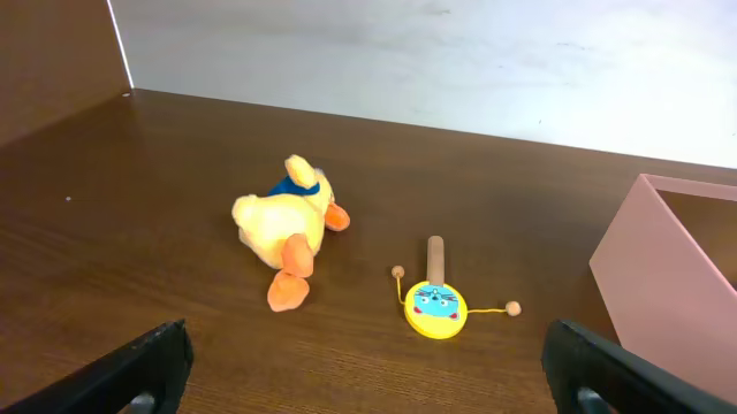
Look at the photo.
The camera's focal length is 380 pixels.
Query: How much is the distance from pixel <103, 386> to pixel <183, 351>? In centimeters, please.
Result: Looks like 2.8 centimeters.
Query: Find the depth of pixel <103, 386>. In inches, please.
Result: Pixel <103, 386> sits about 2.6 inches away.
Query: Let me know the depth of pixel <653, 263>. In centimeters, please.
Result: Roughly 26.9 centimeters.
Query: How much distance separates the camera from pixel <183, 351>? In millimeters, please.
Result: Looks like 93 millimeters.
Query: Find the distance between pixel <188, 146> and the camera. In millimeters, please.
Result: I'd say 507 millimeters.
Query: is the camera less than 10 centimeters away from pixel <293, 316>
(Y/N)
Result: N.
